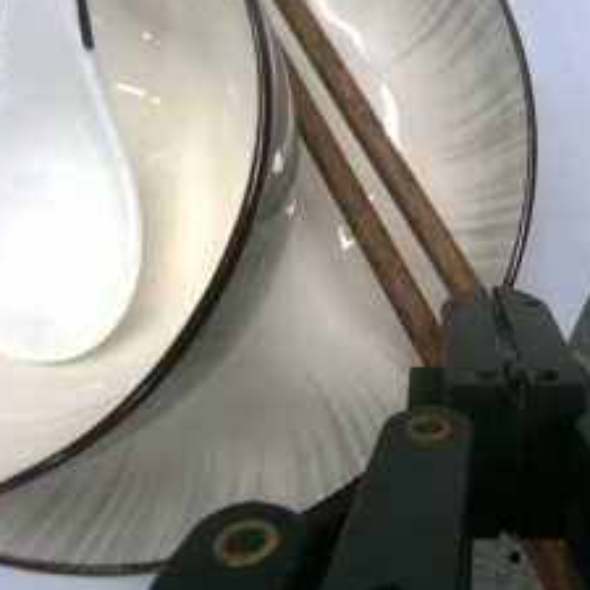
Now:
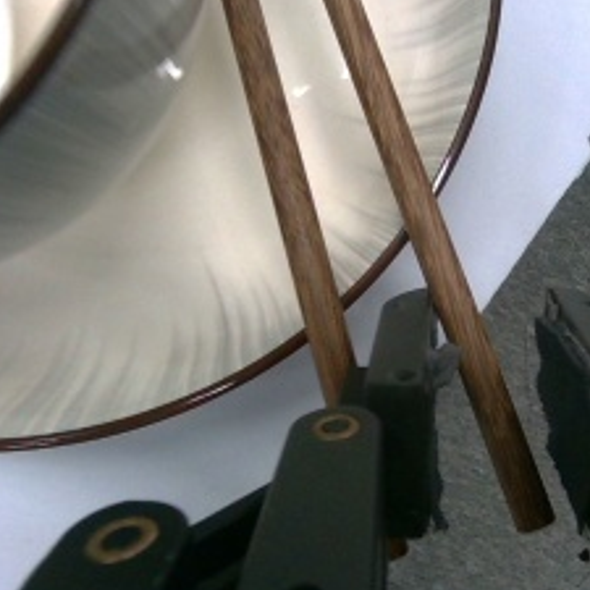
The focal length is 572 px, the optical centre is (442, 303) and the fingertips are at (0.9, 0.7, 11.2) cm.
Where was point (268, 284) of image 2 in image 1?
[368, 385]
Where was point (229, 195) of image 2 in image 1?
[320, 309]
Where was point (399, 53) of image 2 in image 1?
[441, 166]
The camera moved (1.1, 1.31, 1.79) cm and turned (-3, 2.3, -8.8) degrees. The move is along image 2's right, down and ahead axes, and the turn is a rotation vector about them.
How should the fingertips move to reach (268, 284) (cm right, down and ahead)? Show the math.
Same point in image 1: (368, 385)
Lens distortion: small
Without the rotation = (368, 385) rotated by (3, -2.3, 8.8) degrees = (336, 341)
Disparity in x = 336 - 268 = 68 px
Pixels from centre = 336 - 442 = -106 px
Depth = (focal length × move right - pixels from centre × move ahead) / disparity = (572 × 1.1 - (-106) × 1.79) / 68 = (629.2 - (-189.74)) / 68 = 818.94 / 68 = 12.0 cm
Right of the camera = (x - centre x) × depth / focal length = (268 - 442) × 12.0 / 572 = -3.7 cm
Down from the camera = (y - centre y) × depth / focal length = (284 - 303) × 12.0 / 572 = -0.4 cm
From the fingertips = (right, down, depth) - fingertips = (-3.7, -0.4, 12.0) - (0.9, 0.7, 11.2) = (-4.6, -1.1, 0.8) cm
If I closed now, would that point be between the fingertips? maybe
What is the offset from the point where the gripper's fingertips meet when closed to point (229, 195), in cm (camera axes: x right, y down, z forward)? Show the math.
Same point in image 1: (320, 309)
Lens distortion: small
Without the rotation = (320, 309) rotated by (3, -2.3, 8.8) degrees = (298, 258)
Disparity in x = 298 - 229 = 69 px
Pixels from centre = 298 - 442 = -144 px
Depth = (focal length × move right - pixels from centre × move ahead) / disparity = (572 × 1.1 - (-144) × 1.79) / 69 = (629.2 - (-257.76)) / 69 = 886.96 / 69 = 12.9 cm
Right of the camera = (x - centre x) × depth / focal length = (229 - 442) × 12.9 / 572 = -4.8 cm
Down from the camera = (y - centre y) × depth / focal length = (195 - 303) × 12.9 / 572 = -2.4 cm
From the fingertips = (right, down, depth) - fingertips = (-4.8, -2.4, 12.9) - (0.9, 0.7, 11.2) = (-5.7, -3.1, 1.7) cm
If I closed now, would that point be between the fingertips? no
